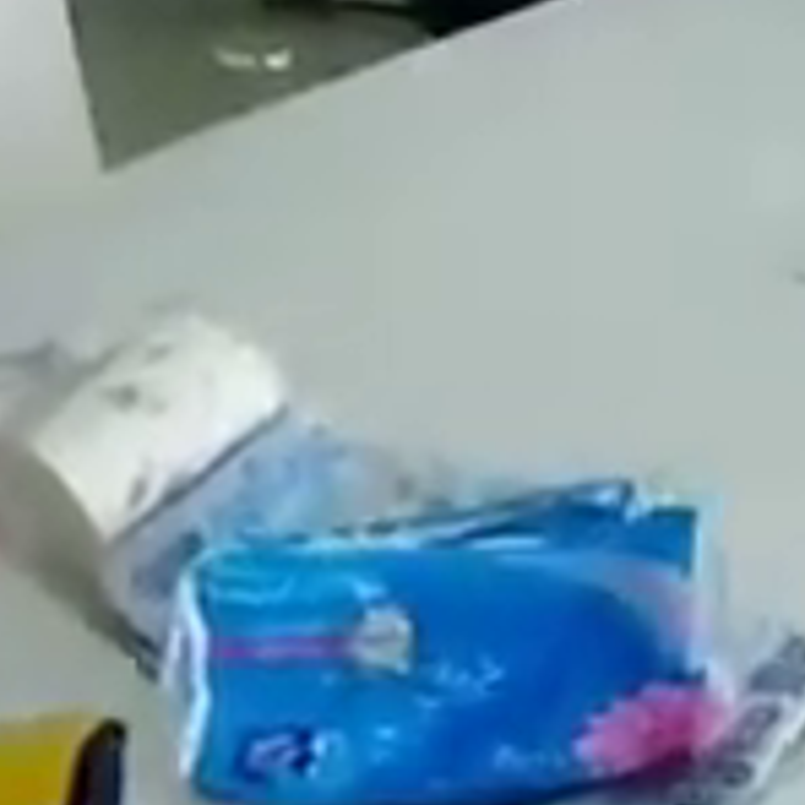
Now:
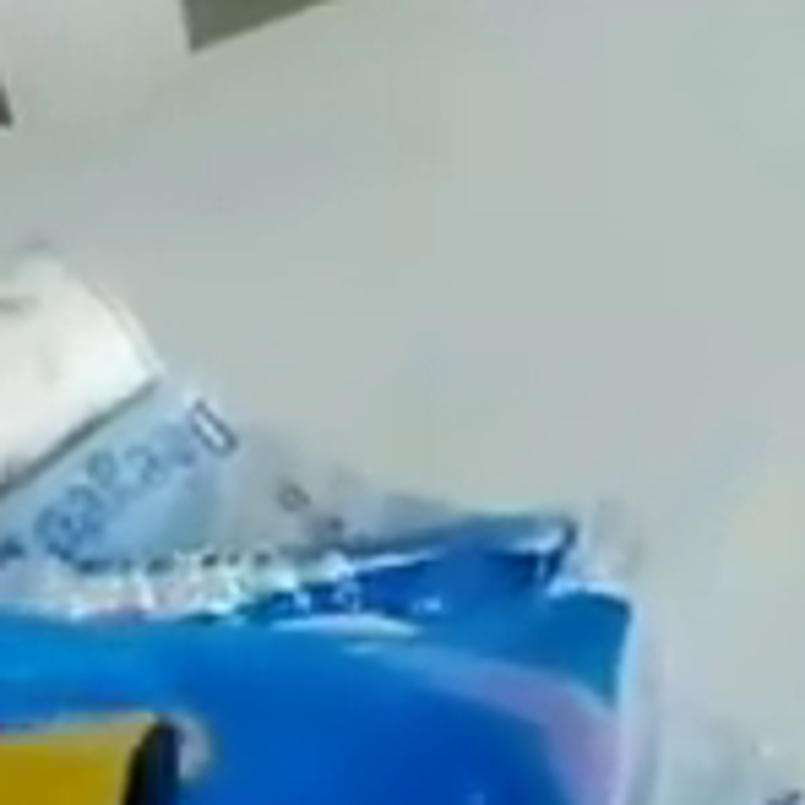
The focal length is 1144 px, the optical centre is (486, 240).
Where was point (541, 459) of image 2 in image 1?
[572, 454]
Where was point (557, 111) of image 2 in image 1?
[521, 195]
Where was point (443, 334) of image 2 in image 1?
[473, 371]
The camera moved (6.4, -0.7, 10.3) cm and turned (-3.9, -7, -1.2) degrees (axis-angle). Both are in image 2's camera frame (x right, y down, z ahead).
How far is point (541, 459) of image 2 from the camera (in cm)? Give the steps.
In image 1: (572, 454)
Lens distortion: small
Corrected for the turn = (572, 454) rotated by (3.9, 7, 1.2) degrees = (709, 380)
Shift in x = 709 - 541 = 168 px
Pixels from centre = 709 - 486 = 223 px
Depth = (focal length * move right - pixels from centre * move ahead) / shift = (1144 * 6.4 - 223 * 10.3) / 168 = (7321.6 - 2296.9) / 168 = 5024.7 / 168 = 29.9 cm
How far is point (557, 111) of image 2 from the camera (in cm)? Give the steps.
In image 1: (521, 195)
Lens distortion: small
Corrected for the turn = (521, 195) rotated by (3.9, 7, 1.2) degrees = (664, 118)
Shift in x = 664 - 557 = 107 px
Pixels from centre = 664 - 486 = 178 px
Depth = (focal length * move right - pixels from centre * move ahead) / shift = (1144 * 6.4 - 178 * 10.3) / 107 = (7321.6 - 1833.4) / 107 = 5488.2 / 107 = 51.3 cm
